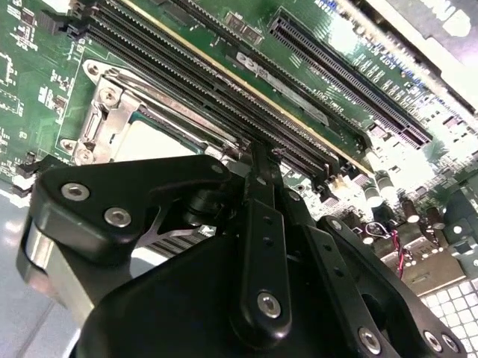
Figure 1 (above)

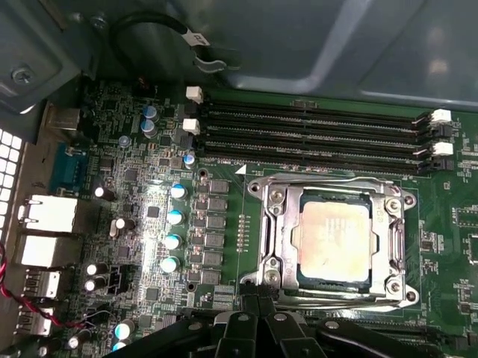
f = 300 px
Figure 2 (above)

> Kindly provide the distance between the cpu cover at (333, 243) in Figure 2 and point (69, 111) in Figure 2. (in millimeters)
approx. 162 mm
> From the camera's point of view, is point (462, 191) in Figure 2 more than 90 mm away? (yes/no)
yes
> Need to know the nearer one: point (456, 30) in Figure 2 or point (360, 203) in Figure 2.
point (456, 30) in Figure 2
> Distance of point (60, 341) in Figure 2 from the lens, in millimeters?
approx. 158 mm
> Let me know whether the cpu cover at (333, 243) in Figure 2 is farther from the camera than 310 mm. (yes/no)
no
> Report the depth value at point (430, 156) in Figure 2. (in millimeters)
approx. 174 mm
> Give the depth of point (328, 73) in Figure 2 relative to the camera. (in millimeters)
approx. 169 mm
